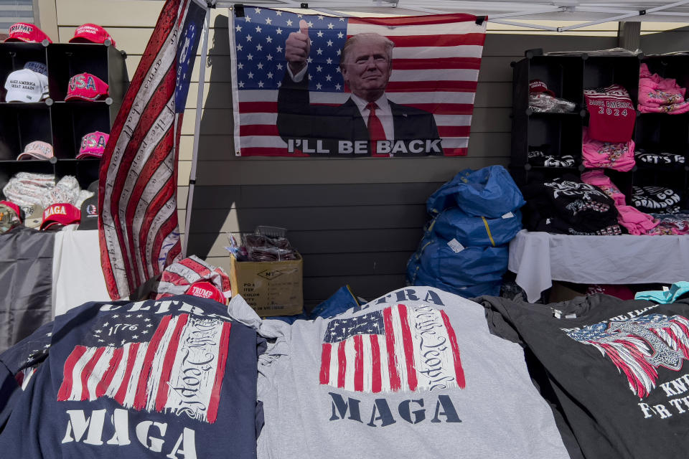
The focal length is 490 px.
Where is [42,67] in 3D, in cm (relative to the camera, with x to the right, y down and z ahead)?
(-204, -110, 329)

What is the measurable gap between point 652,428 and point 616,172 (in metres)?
3.27

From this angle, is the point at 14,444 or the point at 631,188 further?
the point at 631,188

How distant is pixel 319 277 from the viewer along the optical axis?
3.94m

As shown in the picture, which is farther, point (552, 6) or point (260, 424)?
point (552, 6)

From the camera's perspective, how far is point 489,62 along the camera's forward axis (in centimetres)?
392

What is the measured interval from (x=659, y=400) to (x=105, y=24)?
390cm

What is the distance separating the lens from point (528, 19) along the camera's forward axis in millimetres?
3854

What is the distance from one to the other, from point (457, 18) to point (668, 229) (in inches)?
84.1

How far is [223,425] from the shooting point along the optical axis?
1.11m

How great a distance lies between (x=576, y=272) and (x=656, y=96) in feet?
5.45

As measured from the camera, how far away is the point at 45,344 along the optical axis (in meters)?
1.29

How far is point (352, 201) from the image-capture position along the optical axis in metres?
3.90

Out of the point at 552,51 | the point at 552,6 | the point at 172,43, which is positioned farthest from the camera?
the point at 552,51

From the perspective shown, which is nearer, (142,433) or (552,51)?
(142,433)

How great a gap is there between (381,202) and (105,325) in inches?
110

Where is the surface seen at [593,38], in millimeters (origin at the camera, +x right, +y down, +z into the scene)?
(2054, -1580, 4016)

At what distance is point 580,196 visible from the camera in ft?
11.2

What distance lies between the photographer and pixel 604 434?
1.15 meters

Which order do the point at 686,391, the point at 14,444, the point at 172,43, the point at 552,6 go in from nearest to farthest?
the point at 14,444 → the point at 686,391 → the point at 172,43 → the point at 552,6

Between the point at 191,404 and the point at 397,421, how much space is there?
0.49 m

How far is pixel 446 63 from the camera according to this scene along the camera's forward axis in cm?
368

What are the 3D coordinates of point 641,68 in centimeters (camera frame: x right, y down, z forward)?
(239, -129, 390)
